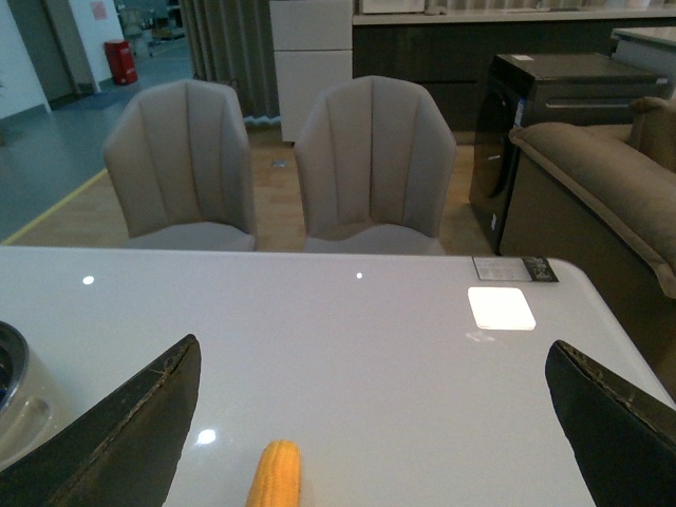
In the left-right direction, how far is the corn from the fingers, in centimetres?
6.4 centimeters to the left

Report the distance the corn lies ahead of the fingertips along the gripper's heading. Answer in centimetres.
14.8 centimeters

